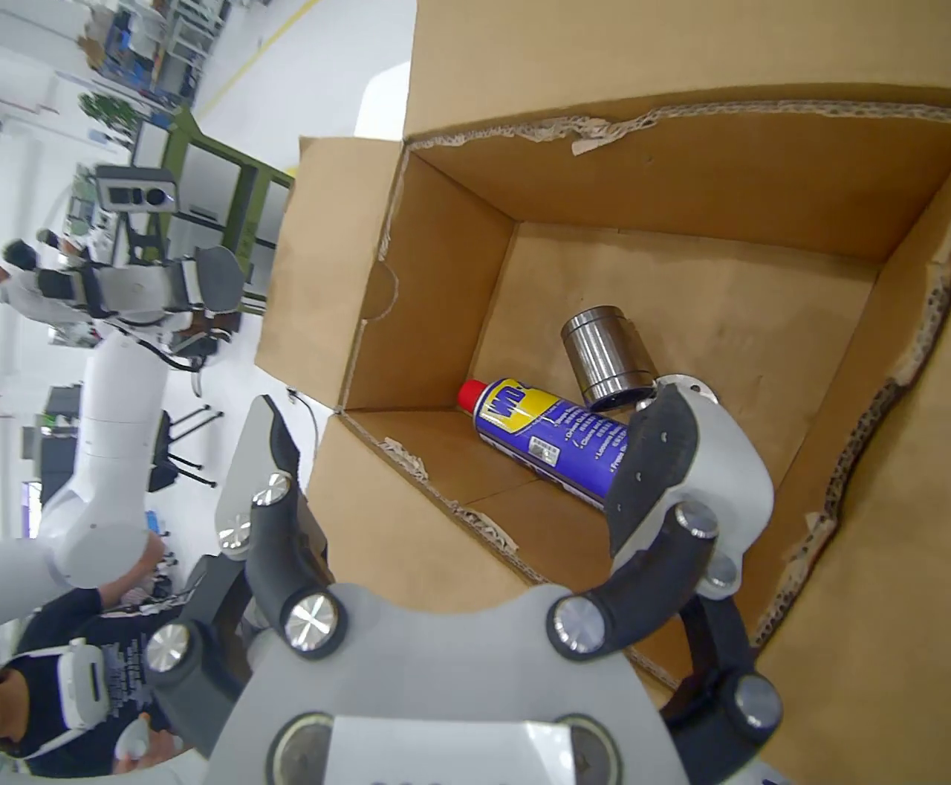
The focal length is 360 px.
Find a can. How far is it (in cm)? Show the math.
Pixel: (542, 435)
Edge pixels: (525, 464), (552, 394)
Span in the image = √((552 - 525)² + (464 - 394)²) = 75 px
Real span ≈ 6.0 cm
Depth = focal length × real span / span in the image = 360 × 6.0 / 75 = 28.8 cm
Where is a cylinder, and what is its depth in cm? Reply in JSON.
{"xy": [605, 358], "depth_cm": 25.8}
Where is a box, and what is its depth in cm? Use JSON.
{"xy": [669, 195], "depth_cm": 21.3}
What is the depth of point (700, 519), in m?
0.07
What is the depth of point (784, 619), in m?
0.11
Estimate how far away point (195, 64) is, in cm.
387.3
